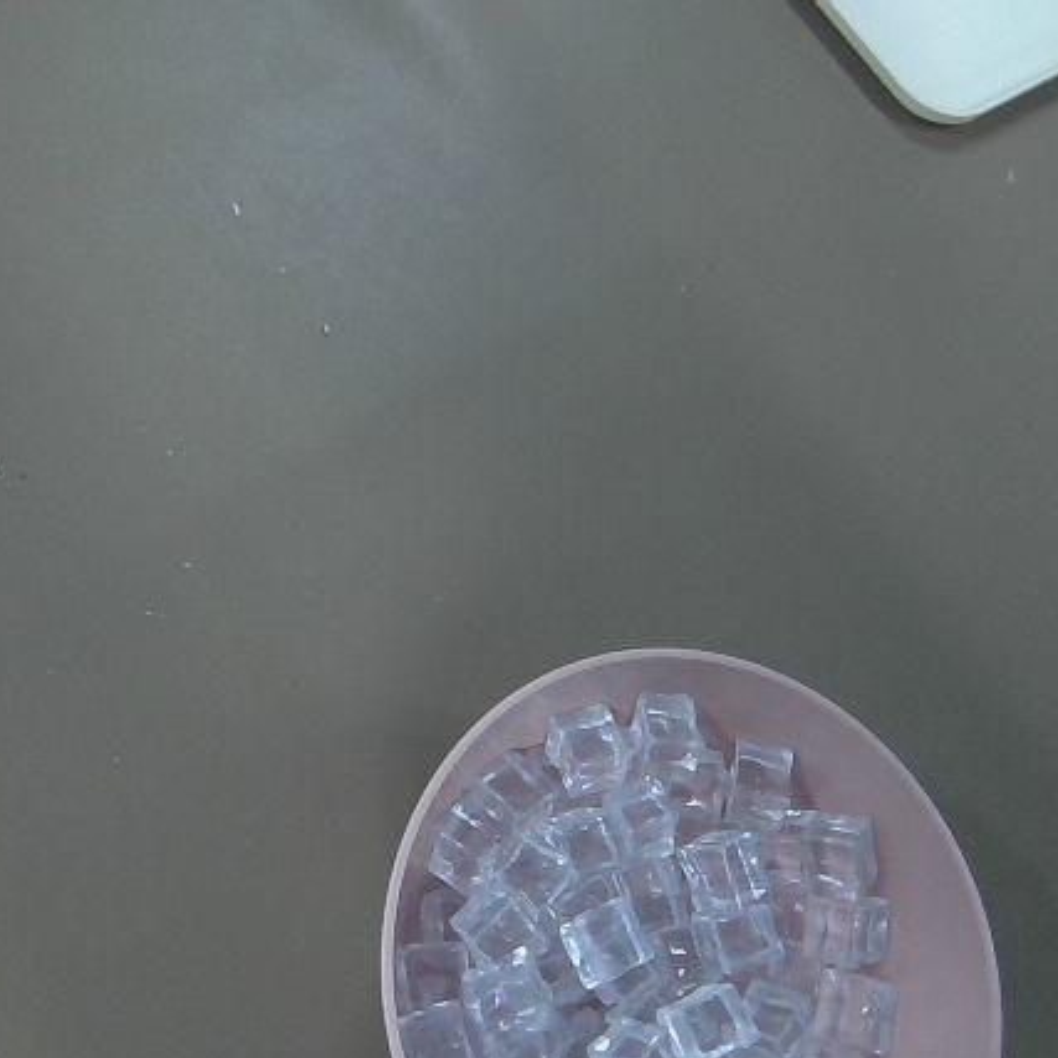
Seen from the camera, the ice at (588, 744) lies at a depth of 40.2 centimeters.
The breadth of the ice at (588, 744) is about 2.6 centimeters.
